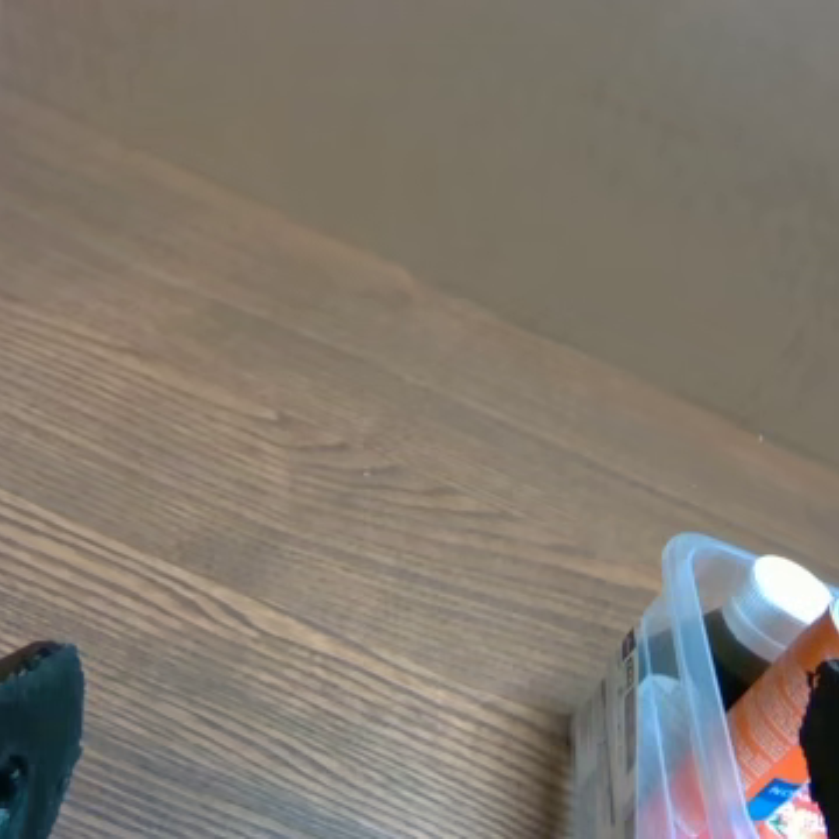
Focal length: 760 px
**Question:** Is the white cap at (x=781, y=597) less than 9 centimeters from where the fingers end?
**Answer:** No.

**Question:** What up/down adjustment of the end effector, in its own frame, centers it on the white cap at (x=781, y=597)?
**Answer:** 8.3 centimeters down.

